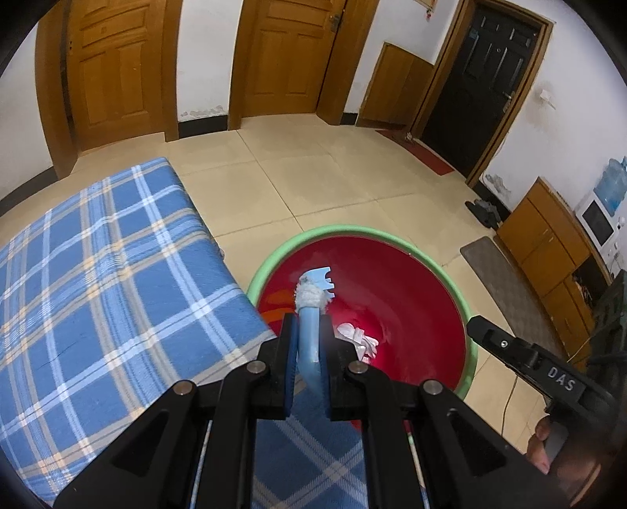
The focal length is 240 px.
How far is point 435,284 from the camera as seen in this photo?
0.880 ft

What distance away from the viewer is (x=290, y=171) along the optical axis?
127.7cm

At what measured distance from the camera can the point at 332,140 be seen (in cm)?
164.8

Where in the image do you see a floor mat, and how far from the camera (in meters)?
(498, 278), 1.124 meters

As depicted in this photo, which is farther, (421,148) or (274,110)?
(421,148)

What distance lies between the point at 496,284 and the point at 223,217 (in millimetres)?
1486

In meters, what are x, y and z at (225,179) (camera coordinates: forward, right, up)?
(1.133, -0.438, 0.408)

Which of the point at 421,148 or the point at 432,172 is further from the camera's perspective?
the point at 421,148

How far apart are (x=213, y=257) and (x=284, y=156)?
1.323m

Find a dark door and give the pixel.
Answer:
(486, 78)

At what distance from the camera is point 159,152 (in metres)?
1.192

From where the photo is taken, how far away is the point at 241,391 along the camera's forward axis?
0.201ft

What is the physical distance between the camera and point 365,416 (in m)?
0.058

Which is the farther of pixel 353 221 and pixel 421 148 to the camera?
pixel 421 148

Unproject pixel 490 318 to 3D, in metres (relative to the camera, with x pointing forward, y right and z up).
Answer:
(0.940, 0.906, -0.300)

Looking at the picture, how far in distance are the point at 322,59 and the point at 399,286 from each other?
210.3 centimetres

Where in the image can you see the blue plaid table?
(98,282)

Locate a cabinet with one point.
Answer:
(549, 250)

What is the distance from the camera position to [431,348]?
0.278 metres

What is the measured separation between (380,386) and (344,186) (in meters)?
1.318

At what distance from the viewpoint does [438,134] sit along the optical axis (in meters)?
2.054
